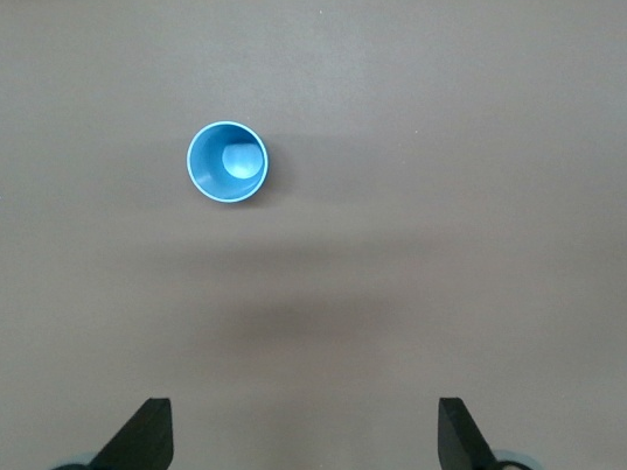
[INFO] tool tip to the blue cup along axis (meters): 0.386
[INFO] the blue cup offset left or right (meters; use signs: + is left): 0.119
[INFO] the blue cup above/below tool axis (wrist cam) (meters; positive means down): -0.124
